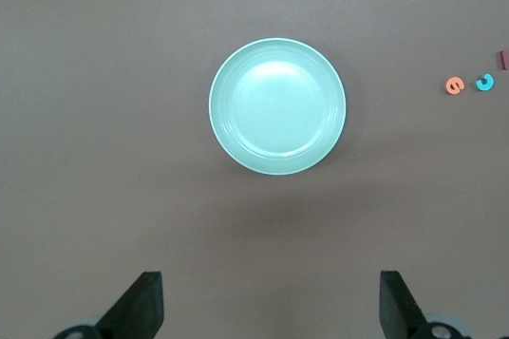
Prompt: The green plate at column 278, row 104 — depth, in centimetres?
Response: Around 54.7 cm.

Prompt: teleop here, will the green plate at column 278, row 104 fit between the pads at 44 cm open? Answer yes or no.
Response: Yes.

